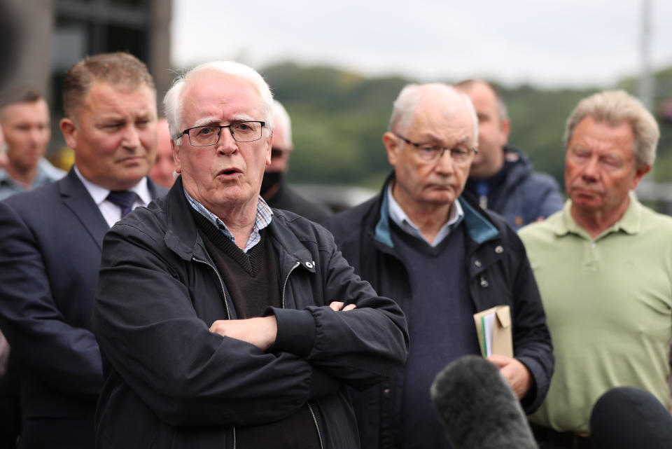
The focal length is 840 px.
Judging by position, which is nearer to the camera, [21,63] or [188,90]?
[188,90]

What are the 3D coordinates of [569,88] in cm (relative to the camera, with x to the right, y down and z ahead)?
(1797, -1045, 6475)

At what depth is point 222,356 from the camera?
2.43 m

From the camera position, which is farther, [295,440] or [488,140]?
[488,140]

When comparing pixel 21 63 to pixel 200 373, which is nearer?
pixel 200 373

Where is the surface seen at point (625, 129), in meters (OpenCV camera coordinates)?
(1.44, -0.47, 4.19)

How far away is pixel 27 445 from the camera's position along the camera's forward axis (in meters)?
3.40

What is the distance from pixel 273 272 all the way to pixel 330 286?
0.24 meters

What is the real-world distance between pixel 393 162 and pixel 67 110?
1.59m

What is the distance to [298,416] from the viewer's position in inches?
101

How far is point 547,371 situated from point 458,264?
612 millimetres

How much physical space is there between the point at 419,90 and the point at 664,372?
5.84 ft

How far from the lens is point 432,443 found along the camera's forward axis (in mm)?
3514

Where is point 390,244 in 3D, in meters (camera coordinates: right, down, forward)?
(0.25, 0.09, 3.78)

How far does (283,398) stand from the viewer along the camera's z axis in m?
2.49

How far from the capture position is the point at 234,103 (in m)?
2.82

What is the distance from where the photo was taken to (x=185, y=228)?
2723 millimetres

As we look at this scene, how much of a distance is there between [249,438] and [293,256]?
64cm

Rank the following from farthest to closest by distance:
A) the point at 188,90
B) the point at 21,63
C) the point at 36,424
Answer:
the point at 21,63, the point at 36,424, the point at 188,90

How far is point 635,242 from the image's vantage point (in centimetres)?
413

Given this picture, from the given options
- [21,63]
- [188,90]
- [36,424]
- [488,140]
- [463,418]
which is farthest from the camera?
[21,63]

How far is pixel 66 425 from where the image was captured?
3.36m

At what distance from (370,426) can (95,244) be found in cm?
138
